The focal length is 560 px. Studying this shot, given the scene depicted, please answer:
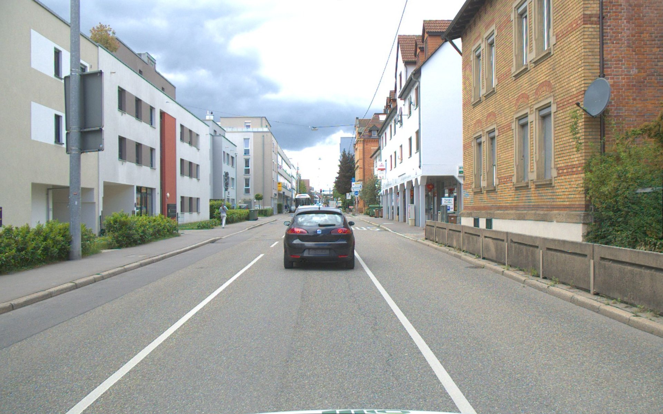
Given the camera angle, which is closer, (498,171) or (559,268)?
(559,268)

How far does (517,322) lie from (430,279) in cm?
422

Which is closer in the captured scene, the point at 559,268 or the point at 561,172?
the point at 559,268

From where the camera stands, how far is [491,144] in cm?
2069

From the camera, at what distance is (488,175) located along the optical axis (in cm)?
2073

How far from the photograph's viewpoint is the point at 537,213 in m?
15.8

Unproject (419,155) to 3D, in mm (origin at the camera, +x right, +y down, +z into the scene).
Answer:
(5270, -2975, 35811)

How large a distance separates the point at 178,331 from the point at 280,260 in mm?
8570

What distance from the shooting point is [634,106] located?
1306 centimetres

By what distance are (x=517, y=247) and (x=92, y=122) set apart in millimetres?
11702

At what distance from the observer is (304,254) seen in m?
12.7

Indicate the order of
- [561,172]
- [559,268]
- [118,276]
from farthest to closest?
[561,172] → [118,276] → [559,268]

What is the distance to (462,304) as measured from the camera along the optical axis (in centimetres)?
880

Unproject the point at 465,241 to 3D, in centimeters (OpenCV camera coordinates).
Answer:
(401, 112, 1738)

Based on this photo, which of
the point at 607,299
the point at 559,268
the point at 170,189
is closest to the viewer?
the point at 607,299

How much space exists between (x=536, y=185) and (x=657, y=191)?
18.7 feet

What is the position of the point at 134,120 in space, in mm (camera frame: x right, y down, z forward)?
(-12761, -4978, 35203)

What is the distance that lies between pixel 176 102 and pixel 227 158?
1031 inches

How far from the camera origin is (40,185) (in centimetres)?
2591

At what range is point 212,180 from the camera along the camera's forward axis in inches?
2596

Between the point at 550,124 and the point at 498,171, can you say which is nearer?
the point at 550,124

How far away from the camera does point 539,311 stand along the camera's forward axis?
27.2 feet

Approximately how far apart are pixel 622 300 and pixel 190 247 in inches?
627
